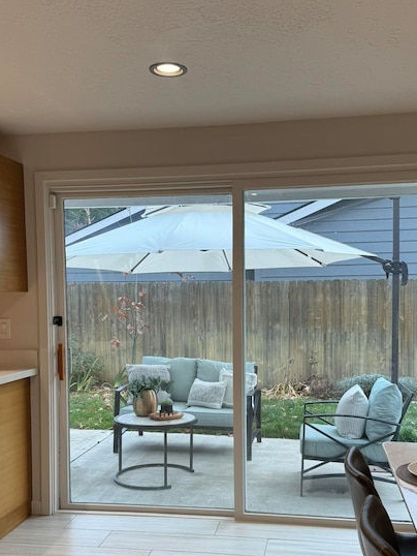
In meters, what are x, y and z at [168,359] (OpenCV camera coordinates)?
(-0.25, 0.52, 3.70)

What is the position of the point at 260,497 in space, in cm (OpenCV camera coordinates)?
(32, 136, 354)

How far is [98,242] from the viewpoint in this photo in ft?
12.5

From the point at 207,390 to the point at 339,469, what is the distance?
0.93m

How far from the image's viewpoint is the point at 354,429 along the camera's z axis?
3.41 m

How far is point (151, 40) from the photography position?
2.39m

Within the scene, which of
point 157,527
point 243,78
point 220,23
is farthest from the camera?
point 157,527

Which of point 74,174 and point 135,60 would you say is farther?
point 74,174

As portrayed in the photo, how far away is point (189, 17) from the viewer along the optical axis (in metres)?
2.19

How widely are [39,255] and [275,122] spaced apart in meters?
1.63

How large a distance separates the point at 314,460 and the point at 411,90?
211 cm

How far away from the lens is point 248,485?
3.55 m

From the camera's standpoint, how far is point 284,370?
11.6 feet

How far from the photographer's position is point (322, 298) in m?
3.52

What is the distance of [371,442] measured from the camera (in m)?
3.38

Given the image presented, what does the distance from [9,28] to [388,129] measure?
205cm

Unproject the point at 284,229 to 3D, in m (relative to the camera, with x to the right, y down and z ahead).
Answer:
(0.46, -0.28, 3.58)

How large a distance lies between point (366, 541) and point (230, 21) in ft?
5.92

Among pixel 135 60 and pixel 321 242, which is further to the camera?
pixel 321 242

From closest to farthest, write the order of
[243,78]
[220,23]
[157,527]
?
[220,23]
[243,78]
[157,527]

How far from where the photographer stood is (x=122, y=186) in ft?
12.2

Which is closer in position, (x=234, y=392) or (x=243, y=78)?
(x=243, y=78)

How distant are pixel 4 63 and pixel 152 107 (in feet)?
2.77
